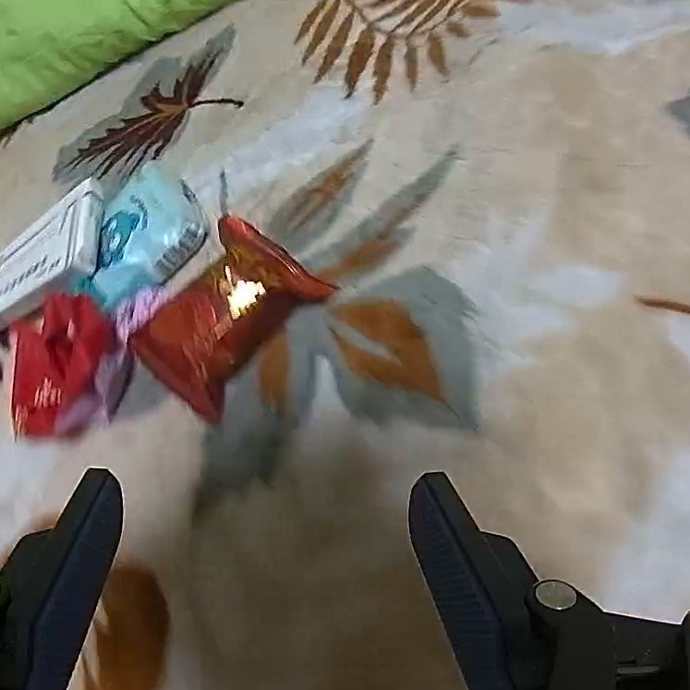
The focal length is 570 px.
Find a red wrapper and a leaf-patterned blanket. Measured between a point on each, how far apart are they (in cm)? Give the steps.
Red wrapper: at (236, 305), depth ≈ 20.0 cm
Leaf-patterned blanket: at (641, 167), depth ≈ 16.6 cm
Difference in the image plane ≈ 15.5 cm
Depth difference = 20.0 - 16.6 = 3.4 cm
Distance = √(difference in the image plane² + depth difference²) = √(15.5² + 3.4²) = 15.9 cm
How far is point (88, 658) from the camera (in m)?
0.186
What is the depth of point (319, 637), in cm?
15.3
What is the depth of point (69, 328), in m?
0.211
